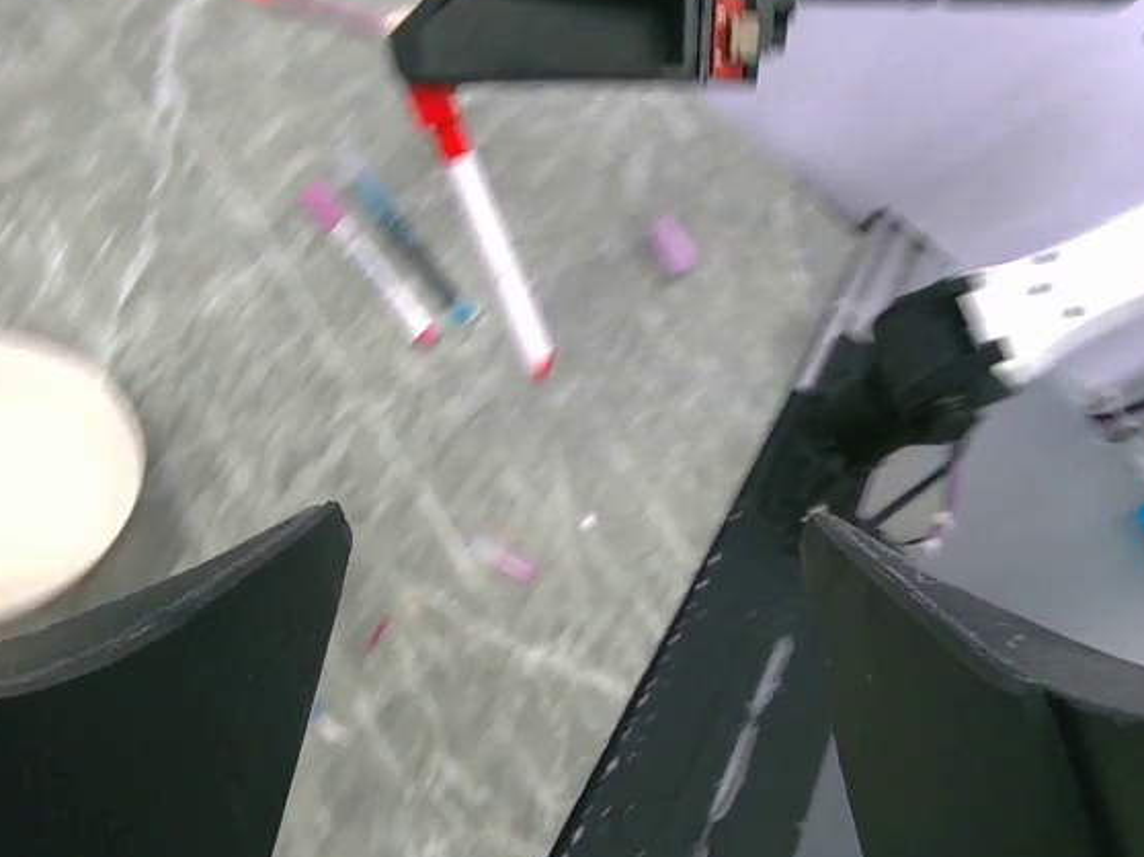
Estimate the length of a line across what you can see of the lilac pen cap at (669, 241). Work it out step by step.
Physical span ≈ 4.5 cm
Edge pixels: (656, 222), (689, 271)
Span in the image = √((689 − 656)² + (271 − 222)²) = 59 px
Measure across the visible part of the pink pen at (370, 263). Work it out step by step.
Physical span ≈ 12.6 cm
Edge pixels: (309, 187), (433, 343)
Span in the image = √((433 − 309)² + (343 − 187)²) = 199 px
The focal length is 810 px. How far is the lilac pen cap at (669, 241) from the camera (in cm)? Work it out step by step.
Depth = focal length × physical span / span in the image = 810 × 4.5 / 59 = 61.8 cm
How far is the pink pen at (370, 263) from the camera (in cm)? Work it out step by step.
Depth = focal length × physical span / span in the image = 810 × 12.6 / 199 = 51.3 cm
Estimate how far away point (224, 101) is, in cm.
49.6
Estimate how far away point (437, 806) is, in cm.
36.9
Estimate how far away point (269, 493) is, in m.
0.400
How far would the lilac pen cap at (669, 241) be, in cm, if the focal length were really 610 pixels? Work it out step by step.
Depth = focal length × physical span / span in the image = 610 × 4.5 / 59 = 46.5 cm
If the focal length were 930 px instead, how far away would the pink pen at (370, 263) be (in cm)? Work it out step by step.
Depth = focal length × physical span / span in the image = 930 × 12.6 / 199 = 58.9 cm
